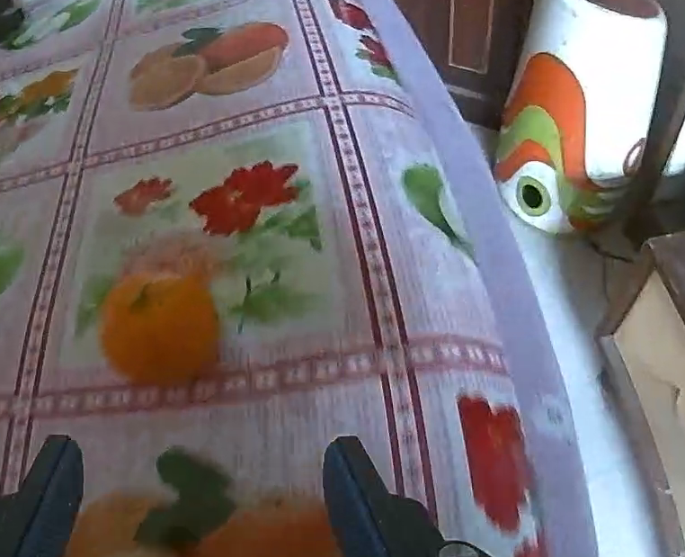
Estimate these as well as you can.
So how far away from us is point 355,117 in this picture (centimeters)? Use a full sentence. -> The z-distance from the camera to point 355,117 is 22.3 centimeters.
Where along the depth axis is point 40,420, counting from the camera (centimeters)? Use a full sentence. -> The distance from the camera to point 40,420 is 15.5 centimeters.
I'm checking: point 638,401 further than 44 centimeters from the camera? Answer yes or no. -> yes
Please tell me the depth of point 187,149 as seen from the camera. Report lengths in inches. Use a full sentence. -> Point 187,149 sits 8.9 inches from the camera.
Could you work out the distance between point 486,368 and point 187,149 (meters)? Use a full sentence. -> The straight-line distance between point 486,368 and point 187,149 is 0.151 meters.
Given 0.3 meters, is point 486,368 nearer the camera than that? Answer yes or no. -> yes
